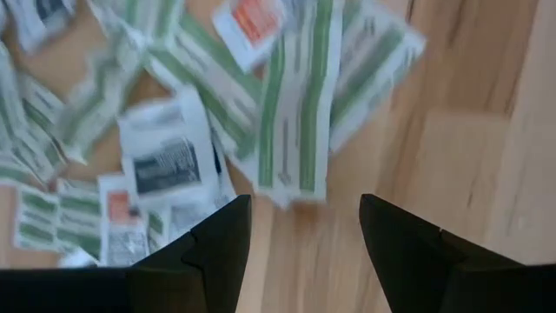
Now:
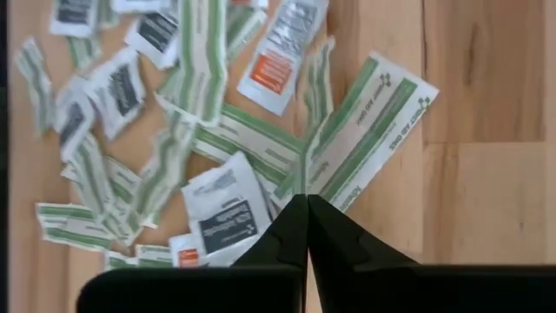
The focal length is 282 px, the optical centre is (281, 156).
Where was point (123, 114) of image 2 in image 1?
[44, 18]
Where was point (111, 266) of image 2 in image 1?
[25, 202]
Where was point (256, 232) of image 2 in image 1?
[198, 180]
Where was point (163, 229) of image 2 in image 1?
[94, 163]
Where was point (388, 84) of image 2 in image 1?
[372, 33]
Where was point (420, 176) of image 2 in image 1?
[384, 138]
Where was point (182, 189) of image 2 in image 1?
[119, 122]
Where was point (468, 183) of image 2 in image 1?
[430, 151]
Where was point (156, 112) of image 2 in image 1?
[92, 25]
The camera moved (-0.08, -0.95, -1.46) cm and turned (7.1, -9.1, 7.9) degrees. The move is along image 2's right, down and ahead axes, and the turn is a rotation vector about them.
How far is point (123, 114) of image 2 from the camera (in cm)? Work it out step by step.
Same point in image 1: (44, 18)
Lens distortion: small
With the camera's turn undone = (44, 18) rotated by (-7.1, 9.1, -7.9) degrees = (108, 97)
Shift in y = 97 - 114 = -17 px
Pixels from centre = 97 - 156 = -59 px
Depth = (focal length · move down - pixels from centre · move ahead) / shift = (282 · (-0.95) - (-59) · (-1.46)) / (-17) = (-267.9 - 86.14) / (-17) = -354.04 / (-17) = 20.8 cm
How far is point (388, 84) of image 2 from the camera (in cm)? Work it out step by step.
Same point in image 1: (372, 33)
Lens distortion: small
With the camera's turn undone = (372, 33) rotated by (-7.1, 9.1, -7.9) degrees = (402, 52)
Shift in y = 52 - 84 = -32 px
Pixels from centre = 52 - 156 = -104 px
Depth = (focal length · move down - pixels from centre · move ahead) / shift = (282 · (-0.95) - (-104) · (-1.46)) / (-32) = (-267.9 - 151.84) / (-32) = -419.74 / (-32) = 13.1 cm
